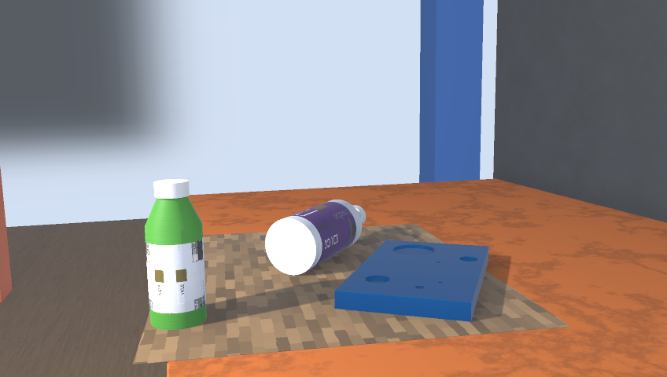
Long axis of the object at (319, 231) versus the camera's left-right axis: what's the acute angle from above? About 65 degrees
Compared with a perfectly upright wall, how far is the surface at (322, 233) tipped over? About 24 degrees
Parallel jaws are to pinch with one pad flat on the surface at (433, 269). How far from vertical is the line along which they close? About 0 degrees
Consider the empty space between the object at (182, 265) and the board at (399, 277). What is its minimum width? About 0.12 m
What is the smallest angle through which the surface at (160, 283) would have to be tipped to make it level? About 90 degrees
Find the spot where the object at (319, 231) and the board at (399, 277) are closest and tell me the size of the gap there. About 0.04 m
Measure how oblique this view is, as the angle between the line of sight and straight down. About 81 degrees
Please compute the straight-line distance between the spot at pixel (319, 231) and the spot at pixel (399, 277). About 0.12 m
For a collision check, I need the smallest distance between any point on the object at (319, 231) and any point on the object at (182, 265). About 0.14 m
